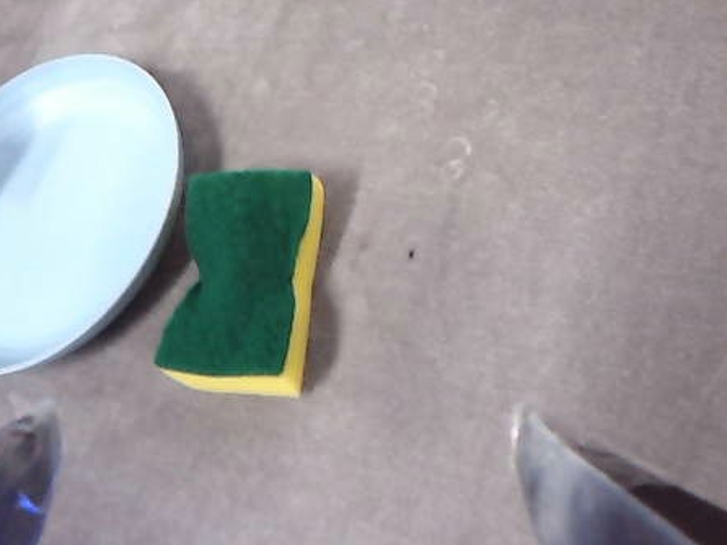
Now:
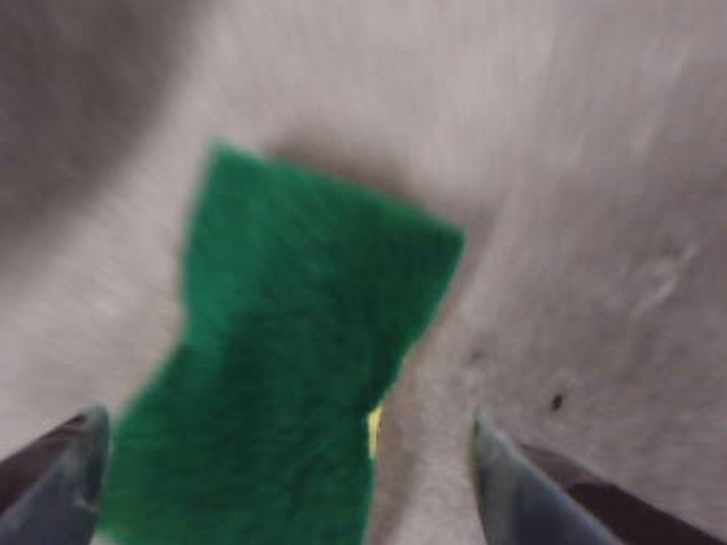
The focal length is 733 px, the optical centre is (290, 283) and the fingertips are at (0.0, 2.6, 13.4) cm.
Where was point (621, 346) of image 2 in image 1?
[440, 212]
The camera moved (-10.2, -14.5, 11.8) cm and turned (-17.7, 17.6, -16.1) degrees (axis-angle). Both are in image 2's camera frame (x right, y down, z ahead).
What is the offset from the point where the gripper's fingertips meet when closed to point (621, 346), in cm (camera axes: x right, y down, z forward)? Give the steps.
Match in image 1: (440, 212)
Lens distortion: small
Without the rotation = (440, 212) rotated by (17.7, -17.6, 16.1) degrees = (264, -10)
Shift in x = 264 − 621 = -357 px
Pixels from centre = 264 − 290 = -26 px
Depth = (focal length × move right − pixels from centre × move ahead) / shift = (733 × (-10.2) − (-26) × 11.8) / (-357) = (-7476.6 − (-306.8)) / (-357) = -7169.8 / (-357) = 20.1 cm
Right of the camera = (x − centre x) × depth / focal length = (621 − 290) × 20.1 / 733 = 9.1 cm
Down from the camera = (y − centre y) × depth / focal length = (346 − 283) × 20.1 / 733 = 1.7 cm
Offset = (right, down, depth) − fingertips = (9.1, 1.7, 20.1) − (0.0, 2.6, 13.4) = (9.1, -0.9, 6.7) cm
Would the fingertips close on that exact spot? no
